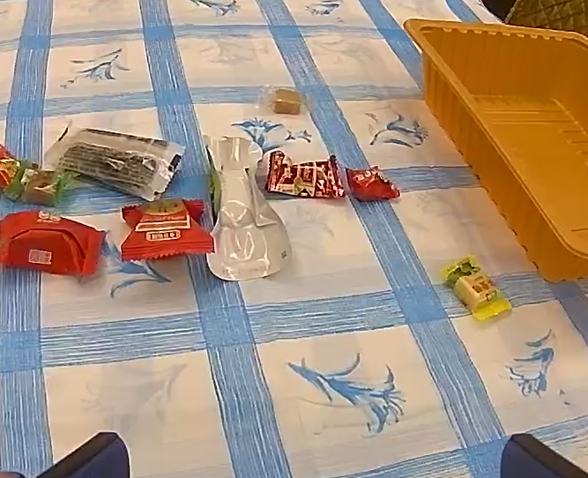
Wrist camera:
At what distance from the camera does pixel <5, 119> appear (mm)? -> 472 millimetres
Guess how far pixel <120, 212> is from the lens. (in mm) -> 420 millimetres
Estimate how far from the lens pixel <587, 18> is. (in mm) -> 1053 millimetres
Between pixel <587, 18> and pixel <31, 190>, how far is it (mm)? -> 1018 millimetres
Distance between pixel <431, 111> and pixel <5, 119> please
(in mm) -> 353 millimetres
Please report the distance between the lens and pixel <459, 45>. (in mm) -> 556 millimetres
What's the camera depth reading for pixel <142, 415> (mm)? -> 323 millimetres
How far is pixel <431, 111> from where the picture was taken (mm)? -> 557 millimetres
